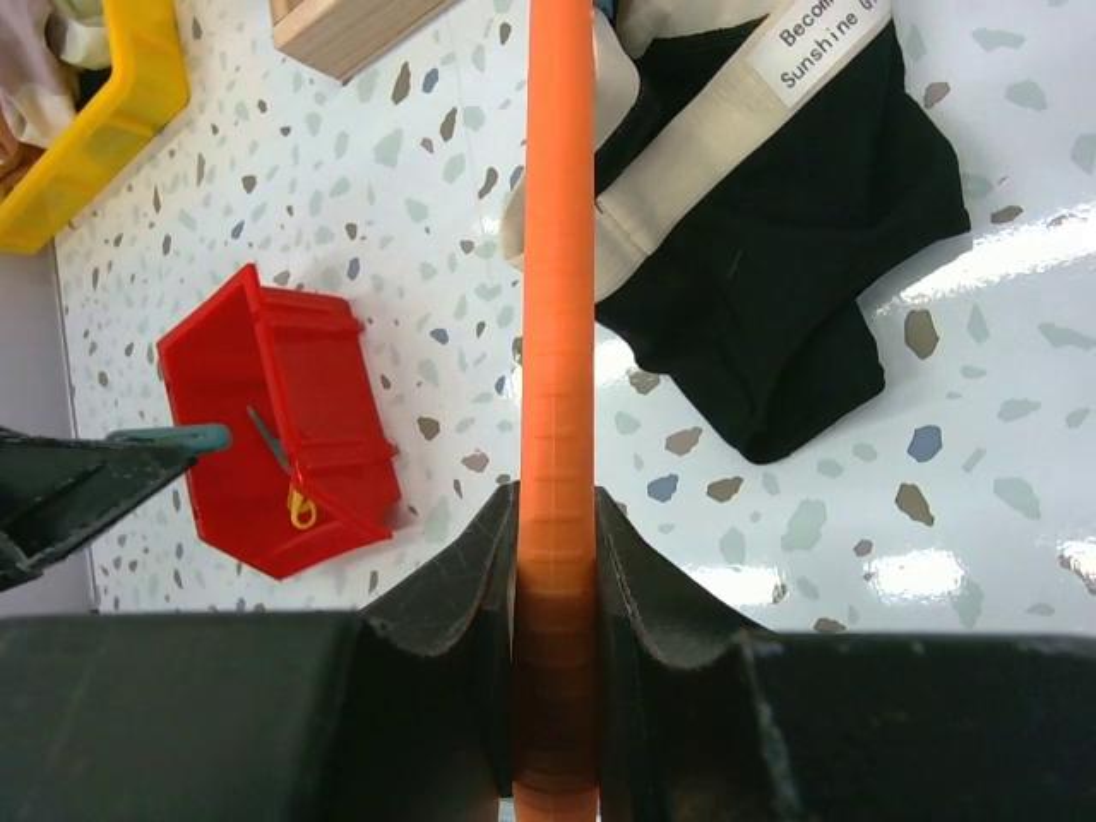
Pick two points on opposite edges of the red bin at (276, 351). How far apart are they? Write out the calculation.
True size ≈ 19.3 cm
Edge pixels: (247, 266), (312, 564)
Size in the image = sqrt((312 - 247)^2 + (564 - 266)^2) = 305 px
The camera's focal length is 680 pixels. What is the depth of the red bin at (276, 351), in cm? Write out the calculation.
Depth = focal length * true size / size in the image = 680 * 19.3 / 305 = 43.0 cm
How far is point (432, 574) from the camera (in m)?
0.096
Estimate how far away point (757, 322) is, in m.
0.297
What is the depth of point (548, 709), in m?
0.093
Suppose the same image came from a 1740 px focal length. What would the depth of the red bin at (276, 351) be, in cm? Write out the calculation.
Depth = focal length * true size / size in the image = 1740 * 19.3 / 305 = 110.1 cm
